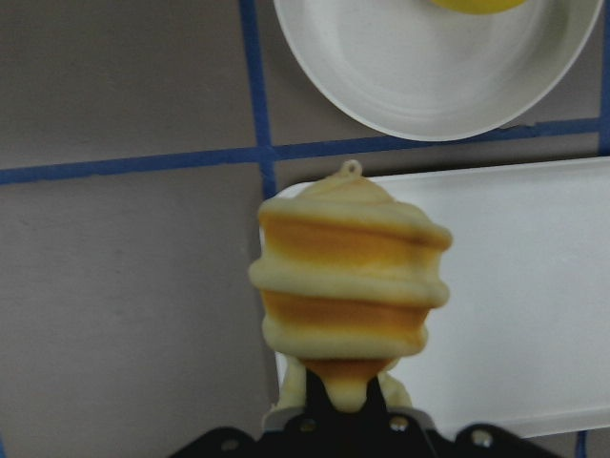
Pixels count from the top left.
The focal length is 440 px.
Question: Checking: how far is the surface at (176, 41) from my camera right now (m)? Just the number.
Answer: 0.281

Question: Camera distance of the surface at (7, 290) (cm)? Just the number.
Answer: 31.6

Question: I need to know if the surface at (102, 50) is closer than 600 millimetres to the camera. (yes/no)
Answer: yes

